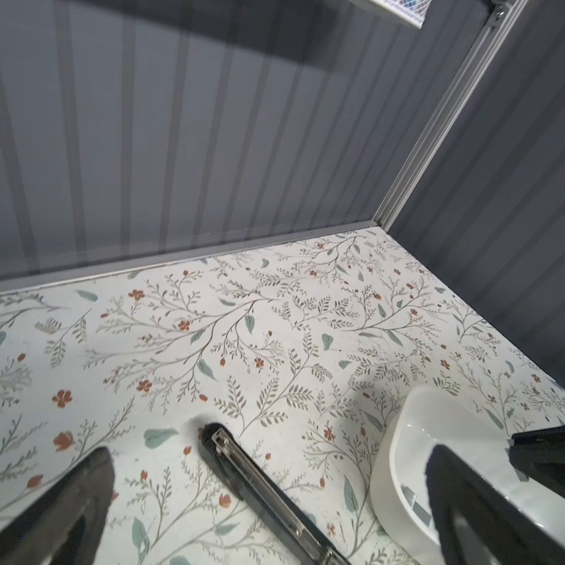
<question>What's the approach distance from the fingertips to the long black stapler near [257, 493]?
(1) 11.1 cm
(2) 20.9 cm
(3) 3.2 cm
(4) 5.9 cm</question>
<answer>1</answer>
<question>In the wrist camera image, what side-to-side and up-down translation aligns the tool tip with the long black stapler near [257, 493]?
(1) left 0.8 cm / down 19.4 cm
(2) left 0.8 cm / up 19.4 cm</question>
<answer>1</answer>
